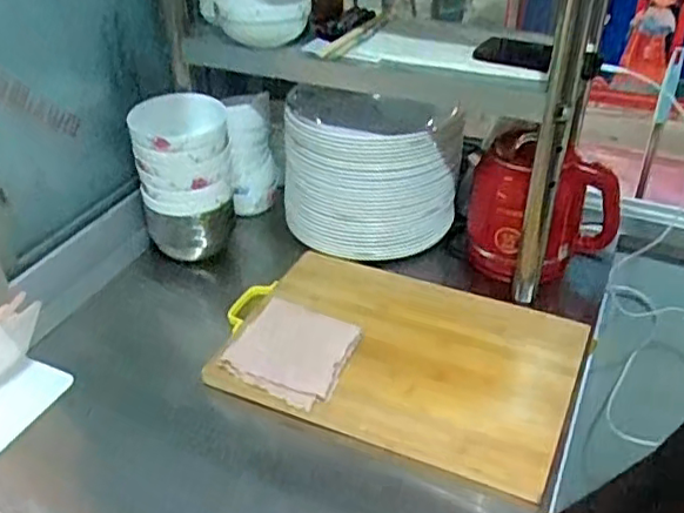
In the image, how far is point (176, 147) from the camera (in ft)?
3.54

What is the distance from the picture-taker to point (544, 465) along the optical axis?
777 mm

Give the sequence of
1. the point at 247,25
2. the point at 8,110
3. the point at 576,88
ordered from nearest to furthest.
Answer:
the point at 576,88
the point at 8,110
the point at 247,25

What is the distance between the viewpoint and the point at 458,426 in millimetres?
828

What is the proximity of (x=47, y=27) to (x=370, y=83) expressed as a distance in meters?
0.49

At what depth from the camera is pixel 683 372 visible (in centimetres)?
128.0

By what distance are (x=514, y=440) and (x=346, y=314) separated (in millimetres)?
322

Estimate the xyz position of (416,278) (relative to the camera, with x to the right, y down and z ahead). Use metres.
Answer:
(0.117, 0.035, 1.118)

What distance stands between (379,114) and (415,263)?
10.12 inches

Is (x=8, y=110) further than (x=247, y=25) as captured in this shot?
No

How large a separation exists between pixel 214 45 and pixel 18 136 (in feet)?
1.21

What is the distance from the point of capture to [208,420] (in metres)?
1.50

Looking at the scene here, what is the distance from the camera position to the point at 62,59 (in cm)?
106.5

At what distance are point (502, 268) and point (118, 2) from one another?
723 mm

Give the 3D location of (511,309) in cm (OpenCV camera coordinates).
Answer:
(23.5, 7.3, 98.8)

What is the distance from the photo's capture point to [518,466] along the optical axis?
0.78 m

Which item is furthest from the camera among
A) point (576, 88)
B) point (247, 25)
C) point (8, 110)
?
point (247, 25)

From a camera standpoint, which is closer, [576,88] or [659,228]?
[576,88]

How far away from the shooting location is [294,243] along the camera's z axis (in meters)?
1.23

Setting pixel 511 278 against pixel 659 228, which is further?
pixel 659 228

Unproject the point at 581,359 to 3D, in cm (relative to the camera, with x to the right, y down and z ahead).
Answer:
(31.2, 13.5, 93.3)

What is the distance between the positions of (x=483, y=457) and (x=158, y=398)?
0.86m

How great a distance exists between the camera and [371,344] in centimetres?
95.5
